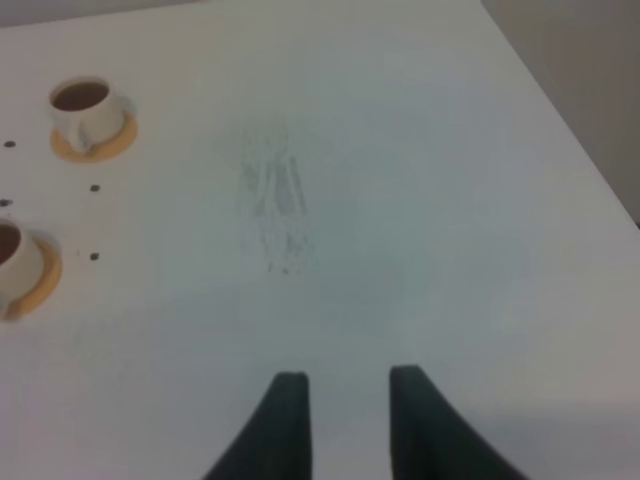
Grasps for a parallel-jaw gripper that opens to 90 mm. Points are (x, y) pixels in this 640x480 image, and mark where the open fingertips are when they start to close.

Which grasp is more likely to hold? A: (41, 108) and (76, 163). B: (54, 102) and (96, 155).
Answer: B

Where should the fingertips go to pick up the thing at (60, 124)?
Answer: [[42, 135], [135, 106]]

